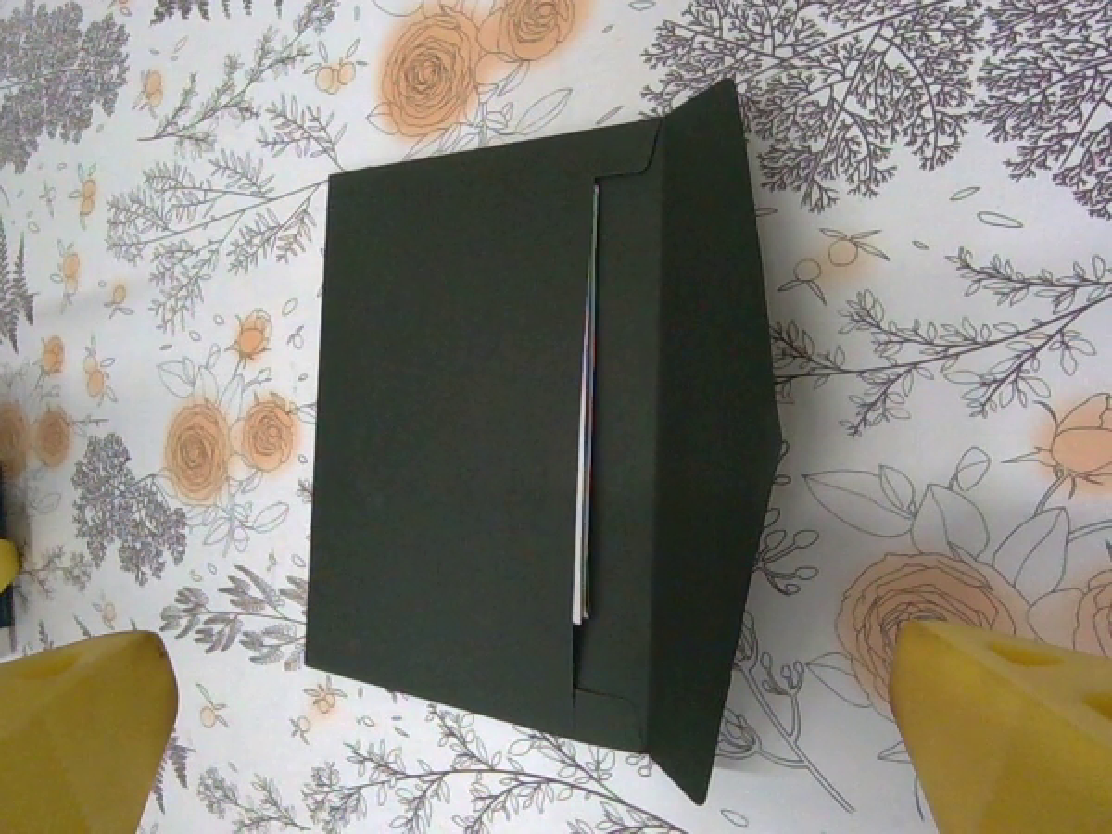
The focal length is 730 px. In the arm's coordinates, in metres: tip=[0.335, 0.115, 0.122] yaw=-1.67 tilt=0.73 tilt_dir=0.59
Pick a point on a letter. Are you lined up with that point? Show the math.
Letter: at (584, 427)
Where the gripper would land, going straight down: (715, 571)
Error right in the picture ≈ -0.040 m
Error up in the picture ≈ 0.036 m
Picture right, in the arm's axes = (cos(yaw), sin(yaw)) = (cos(-1.67), sin(-1.67)) = (-0.099, -0.995)
Picture up, in the arm's axes = (-sin(yaw), cos(yaw)) = (0.995, -0.099)
Move = error right × picture right + error up × picture up = -0.040 × (-0.099, -0.995) + 0.036 × (0.995, -0.099) = (0.040, 0.036) m
Target = tip + move = (0.335, 0.115) + (0.040, 0.036) = (0.375, 0.151) m
Distance to move = √(0.040² + 0.036²) = 0.054 m
Lined up (within 0.02 m)? 0.054 ≥ 0.02, so no
